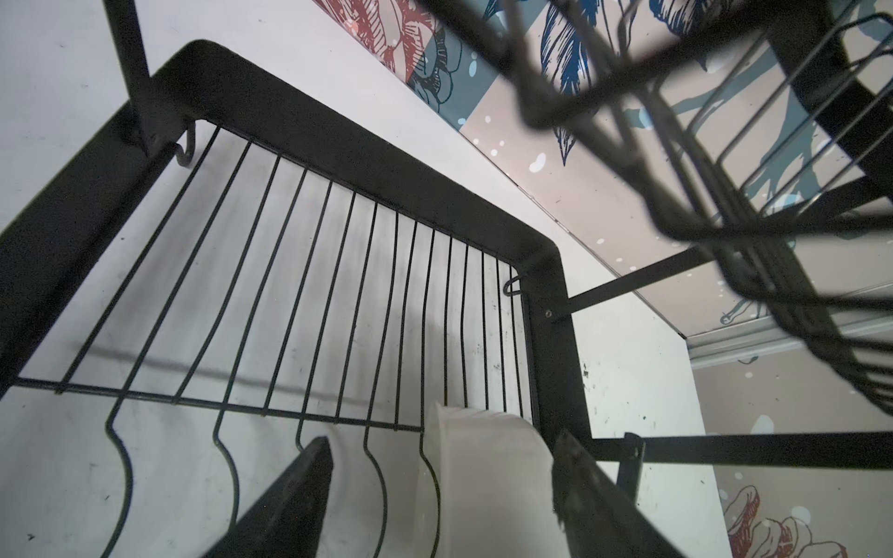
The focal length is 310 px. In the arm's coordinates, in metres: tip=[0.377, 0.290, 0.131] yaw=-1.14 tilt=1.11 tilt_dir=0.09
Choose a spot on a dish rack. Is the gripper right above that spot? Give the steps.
Dish rack: pixel (338, 126)
Spot straight below the gripper: (329, 464)
Error right in the image ≈ -0.044 m, after correcting for the viewing angle (in raw pixels, the point is right of the landing spot)
Error up in the image ≈ 0.169 m
Image right, in the arm's axes = (cos(yaw), sin(yaw)) = (cos(-1.14), sin(-1.14)) = (0.418, -0.909)
Image up, in the arm's axes = (-sin(yaw), cos(yaw)) = (0.909, 0.418)
Move = error right × image right + error up × image up = -0.044 × (0.418, -0.909) + 0.169 × (0.909, 0.418) = (0.135, 0.111) m
Goal = tip + move = (0.377, 0.290) + (0.135, 0.111) = (0.512, 0.401) m
Length of the move = √(0.135² + 0.111²) = 0.175 m
Lined up (within 0.02 m)? 0.175 ≥ 0.02, so no
